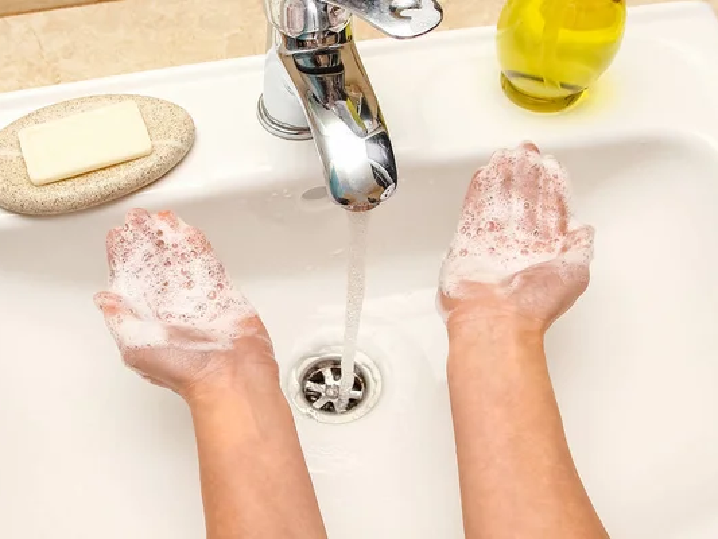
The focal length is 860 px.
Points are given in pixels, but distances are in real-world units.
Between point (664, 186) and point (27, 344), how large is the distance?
1.44 ft

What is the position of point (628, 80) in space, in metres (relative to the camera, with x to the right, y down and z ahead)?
(0.18, -0.13, 0.60)

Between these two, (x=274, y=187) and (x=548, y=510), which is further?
(x=274, y=187)

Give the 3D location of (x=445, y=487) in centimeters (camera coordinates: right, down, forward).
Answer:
(5, 14, 55)

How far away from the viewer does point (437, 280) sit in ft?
2.07

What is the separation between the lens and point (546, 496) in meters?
0.47

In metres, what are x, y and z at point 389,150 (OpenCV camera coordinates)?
(0.02, -0.06, 0.44)

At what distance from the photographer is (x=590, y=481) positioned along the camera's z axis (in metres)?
0.53

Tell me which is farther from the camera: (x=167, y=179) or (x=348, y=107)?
(x=167, y=179)

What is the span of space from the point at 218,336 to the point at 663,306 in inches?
11.4

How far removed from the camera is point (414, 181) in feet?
1.89

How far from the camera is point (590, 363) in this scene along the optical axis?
22.4 inches

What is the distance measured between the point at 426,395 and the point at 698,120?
257mm

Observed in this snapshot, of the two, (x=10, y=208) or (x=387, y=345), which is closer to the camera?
(x=10, y=208)

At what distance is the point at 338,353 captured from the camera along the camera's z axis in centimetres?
62

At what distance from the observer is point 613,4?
0.53 metres

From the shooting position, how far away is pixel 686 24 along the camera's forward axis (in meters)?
0.62

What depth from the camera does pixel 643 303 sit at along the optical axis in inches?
22.7

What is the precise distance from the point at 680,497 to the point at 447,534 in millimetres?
139

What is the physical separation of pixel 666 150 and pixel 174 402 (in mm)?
367

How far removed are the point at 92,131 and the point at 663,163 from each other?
377 millimetres
